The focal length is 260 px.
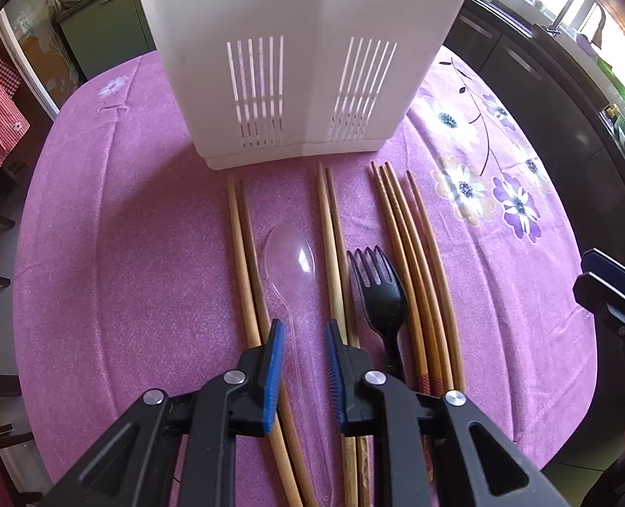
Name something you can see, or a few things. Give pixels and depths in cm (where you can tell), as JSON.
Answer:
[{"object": "white slotted utensil holder", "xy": [301, 68], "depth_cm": 10.1}, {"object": "black plastic fork", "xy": [381, 294], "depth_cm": 14.2}, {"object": "clear plastic spoon", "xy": [289, 256]}]

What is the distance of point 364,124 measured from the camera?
15.1 centimetres

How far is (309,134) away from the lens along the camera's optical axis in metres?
0.151

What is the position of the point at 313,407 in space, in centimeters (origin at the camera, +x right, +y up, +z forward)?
(0.1, -8.4, 12.7)

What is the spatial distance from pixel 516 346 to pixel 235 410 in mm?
200

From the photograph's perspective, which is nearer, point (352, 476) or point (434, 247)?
point (352, 476)

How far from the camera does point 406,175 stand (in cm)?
18.2

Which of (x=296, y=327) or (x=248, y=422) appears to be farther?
(x=296, y=327)

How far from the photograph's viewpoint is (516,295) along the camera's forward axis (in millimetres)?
162

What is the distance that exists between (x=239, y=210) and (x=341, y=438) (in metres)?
0.149

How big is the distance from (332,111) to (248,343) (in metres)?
0.138

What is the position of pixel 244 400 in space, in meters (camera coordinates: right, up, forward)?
(-0.021, -0.046, 0.071)

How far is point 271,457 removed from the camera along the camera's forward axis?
11.5 centimetres

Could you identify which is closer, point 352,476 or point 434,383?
point 352,476

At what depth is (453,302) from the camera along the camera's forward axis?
155mm

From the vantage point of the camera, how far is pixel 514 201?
7.59 inches

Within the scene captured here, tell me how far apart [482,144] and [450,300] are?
0.175m

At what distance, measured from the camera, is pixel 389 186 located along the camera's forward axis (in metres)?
0.173
